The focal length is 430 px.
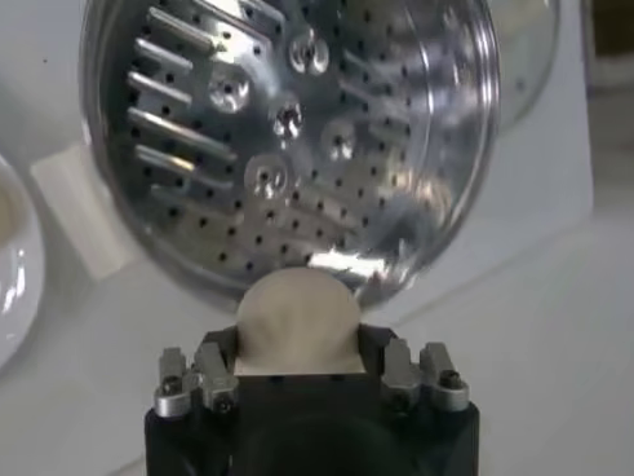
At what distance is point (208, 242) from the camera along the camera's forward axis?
1.113 feet

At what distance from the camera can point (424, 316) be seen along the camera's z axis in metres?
0.636

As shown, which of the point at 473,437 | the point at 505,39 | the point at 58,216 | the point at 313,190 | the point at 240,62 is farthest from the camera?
the point at 505,39

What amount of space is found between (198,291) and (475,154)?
0.787 ft

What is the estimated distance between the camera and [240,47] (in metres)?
0.323

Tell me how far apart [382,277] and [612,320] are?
391 millimetres

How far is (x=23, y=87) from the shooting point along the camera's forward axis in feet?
1.262

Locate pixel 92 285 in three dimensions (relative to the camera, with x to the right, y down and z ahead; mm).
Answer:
(-242, 51, 441)

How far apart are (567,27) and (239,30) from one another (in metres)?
0.574

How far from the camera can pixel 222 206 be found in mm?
339

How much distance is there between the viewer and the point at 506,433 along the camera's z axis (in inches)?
18.52

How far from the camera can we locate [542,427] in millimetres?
465

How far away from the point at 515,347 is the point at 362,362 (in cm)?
41.5

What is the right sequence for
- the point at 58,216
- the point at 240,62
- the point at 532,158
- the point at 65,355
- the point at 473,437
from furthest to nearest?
the point at 532,158 > the point at 65,355 > the point at 240,62 > the point at 58,216 > the point at 473,437

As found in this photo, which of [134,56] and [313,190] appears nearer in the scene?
[134,56]

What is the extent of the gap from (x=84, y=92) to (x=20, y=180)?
21.6cm

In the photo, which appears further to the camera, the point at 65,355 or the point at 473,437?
the point at 65,355

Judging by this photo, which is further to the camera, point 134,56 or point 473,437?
point 134,56

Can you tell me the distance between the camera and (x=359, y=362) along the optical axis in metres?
0.231

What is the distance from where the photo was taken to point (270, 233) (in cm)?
35.8

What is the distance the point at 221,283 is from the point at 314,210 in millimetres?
113

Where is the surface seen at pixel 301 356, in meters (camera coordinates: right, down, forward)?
(-0.009, 0.063, 0.225)

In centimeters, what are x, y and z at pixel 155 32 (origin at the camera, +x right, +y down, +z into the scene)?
(-11.5, -14.5, 29.5)
